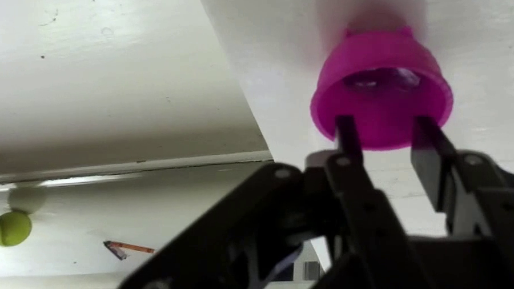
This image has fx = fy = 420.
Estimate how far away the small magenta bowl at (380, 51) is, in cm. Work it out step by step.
Physical span ≈ 5.3 cm
Edges: (312, 97), (447, 82)
Apparent span = √((447 - 312)² + (97 - 82)²) = 136 px
Distance = focal length · physical span / apparent span = 420 · 5.3 / 136 = 16.4 cm
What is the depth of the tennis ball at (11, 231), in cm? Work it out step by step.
Physical span ≈ 6.3 cm
Edges: (3, 213), (18, 244)
Apparent span = √((18 - 3)² + (244 - 213)²) = 34 px
Distance = focal length · physical span / apparent span = 420 · 6.3 / 34 = 77.8 cm
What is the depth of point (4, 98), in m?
0.559
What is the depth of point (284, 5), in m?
0.180
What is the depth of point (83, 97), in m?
0.551
